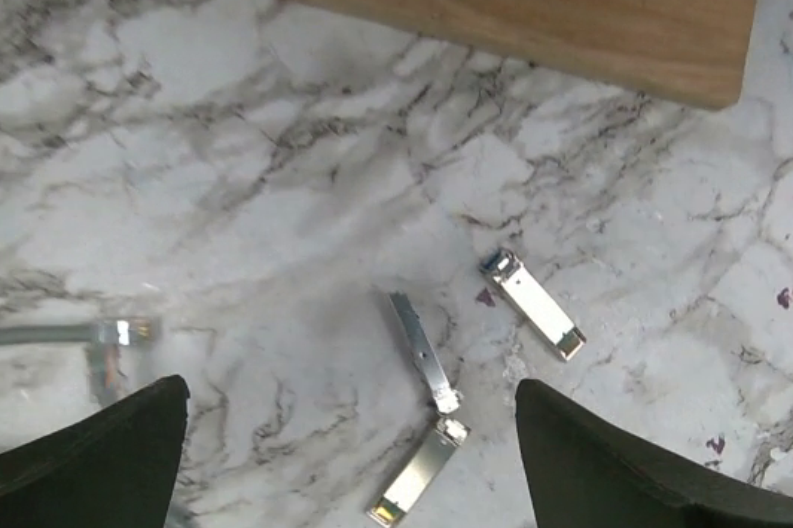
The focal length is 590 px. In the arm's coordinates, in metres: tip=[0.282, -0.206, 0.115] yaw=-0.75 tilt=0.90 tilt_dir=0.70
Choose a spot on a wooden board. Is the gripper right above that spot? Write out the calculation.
Wooden board: pixel (658, 24)
Spot straight below the gripper: (324, 367)
Gap right in the image ≈ 0.145 m
Gap up in the image ≈ 0.152 m
Image right, in the arm's axes = (cos(yaw), sin(yaw)) = (cos(-0.75), sin(-0.75)) = (0.732, -0.682)
Image up, in the arm's axes = (-sin(yaw), cos(yaw)) = (0.682, 0.732)
Move = gap right × image right + gap up × image up = 0.145 × (0.732, -0.682) + 0.152 × (0.682, 0.732) = (0.210, 0.012) m
Goal = tip + move = (0.282, -0.206) + (0.210, 0.012) = (0.492, -0.194) m
Length of the move = √(0.210² + 0.012²) = 0.210 m
Lined up (within 0.02 m)? 0.210 ≥ 0.02, so no
